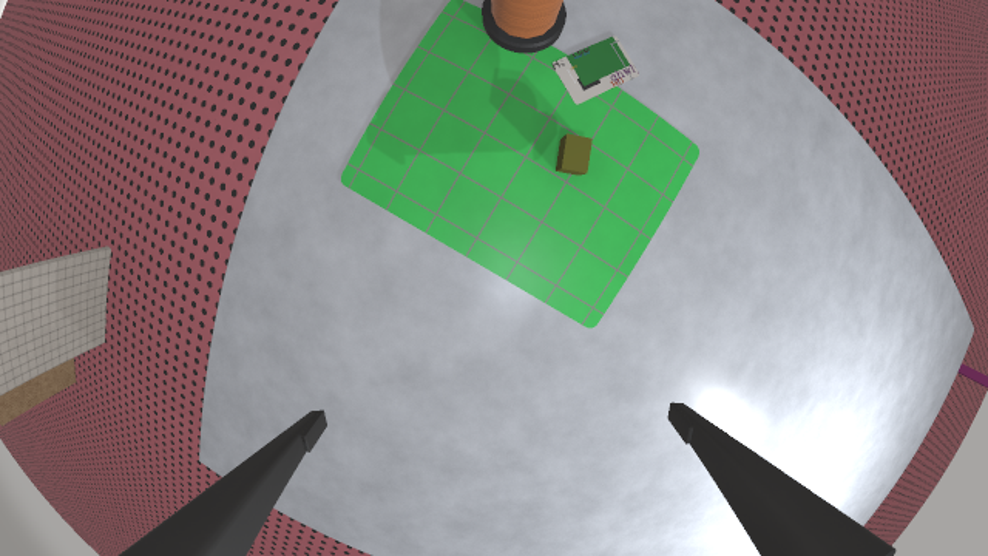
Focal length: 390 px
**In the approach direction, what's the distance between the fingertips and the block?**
~28.3 cm

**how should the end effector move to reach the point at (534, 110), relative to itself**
4.3 cm right, then 15.1 cm up, then 32.3 cm forward

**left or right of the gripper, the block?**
right

